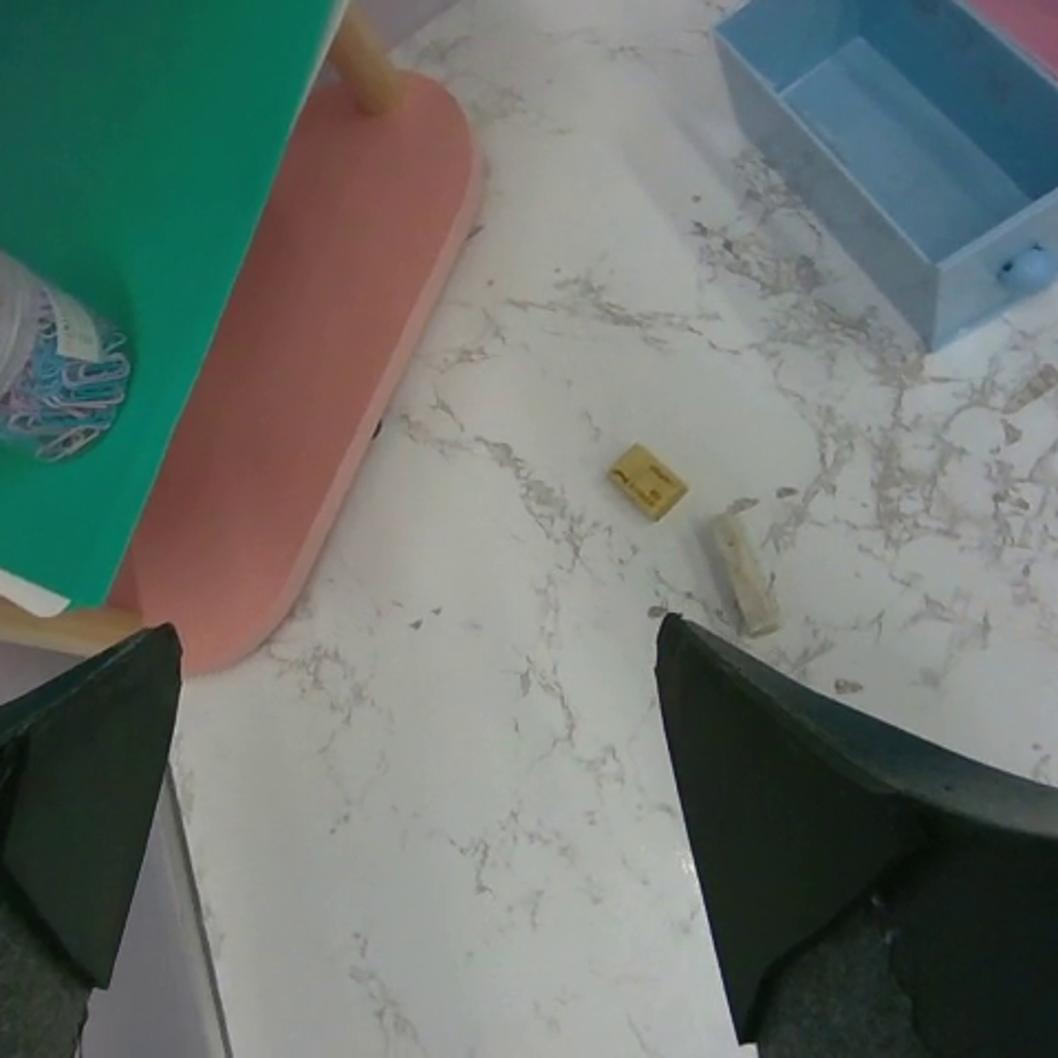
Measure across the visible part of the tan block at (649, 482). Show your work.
Actual span: about 3.4 cm
Edge pixels: (622, 455), (672, 505)
Apparent span = sqrt((672 - 622)^2 + (505 - 455)^2) = 71 px
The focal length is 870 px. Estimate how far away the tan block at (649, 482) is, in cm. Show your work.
Distance from the camera = focal length * actual span / apparent span = 870 * 3.4 / 71 = 41.7 cm
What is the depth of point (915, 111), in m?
0.411
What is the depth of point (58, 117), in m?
0.357
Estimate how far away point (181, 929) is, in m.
0.473
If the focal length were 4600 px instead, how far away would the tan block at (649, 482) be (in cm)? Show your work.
Distance from the camera = focal length * actual span / apparent span = 4600 * 3.4 / 71 = 220.3 cm
